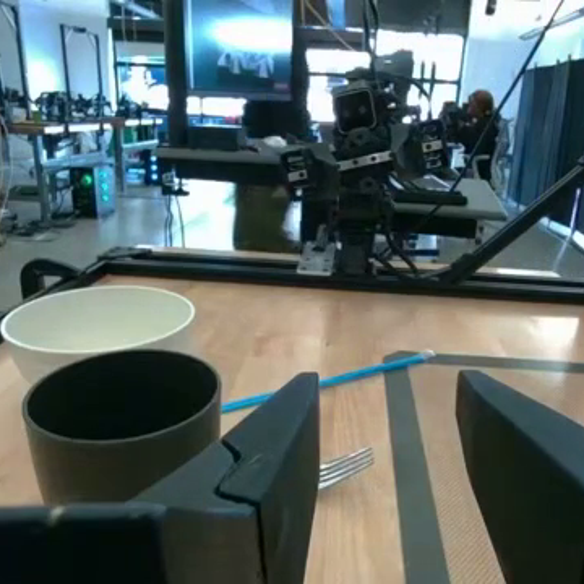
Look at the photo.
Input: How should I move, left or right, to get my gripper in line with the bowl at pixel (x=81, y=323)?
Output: left
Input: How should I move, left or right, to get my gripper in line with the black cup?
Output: left
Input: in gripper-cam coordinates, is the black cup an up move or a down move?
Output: down
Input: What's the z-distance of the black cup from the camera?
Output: 24.9 cm
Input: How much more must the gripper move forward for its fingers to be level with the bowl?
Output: 32.7 cm
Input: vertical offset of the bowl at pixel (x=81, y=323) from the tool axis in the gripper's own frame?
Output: down 12.3 cm
